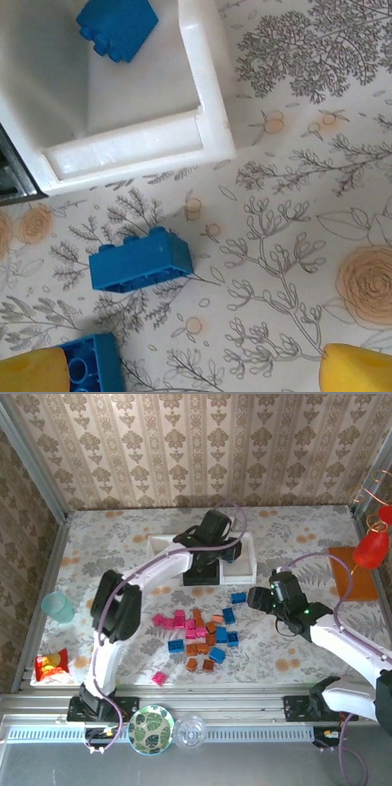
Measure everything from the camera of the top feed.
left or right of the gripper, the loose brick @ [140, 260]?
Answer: Left
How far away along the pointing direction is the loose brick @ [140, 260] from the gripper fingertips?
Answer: 9.5 centimetres
